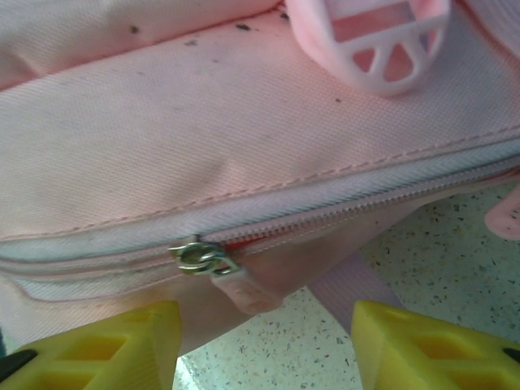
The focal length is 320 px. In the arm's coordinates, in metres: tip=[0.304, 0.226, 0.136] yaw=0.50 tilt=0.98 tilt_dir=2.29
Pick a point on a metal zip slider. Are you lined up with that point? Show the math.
Metal zip slider: pixel (199, 258)
Going straight down, the gripper lands at: (327, 341)
Gap right in the picture ≈ -0.006 m
Gap up in the picture ≈ 0.010 m
Picture right, in the arm's axes = (cos(yaw), sin(yaw)) = (cos(0.50), sin(0.50)) = (0.878, 0.479)
Picture up, in the arm's axes = (-sin(yaw), cos(yaw)) = (-0.479, 0.878)
Move = gap right · picture right + gap up · picture up = -0.006 · (0.878, 0.479) + 0.010 · (-0.479, 0.878) = (-0.010, 0.006) m
Goal = tip + move = (0.304, 0.226) + (-0.010, 0.006) = (0.294, 0.232) m
Length of the move = √((-0.010)² + 0.006²) = 0.012 m
Lined up (within 0.02 m)? 0.012 < 0.02, so yes
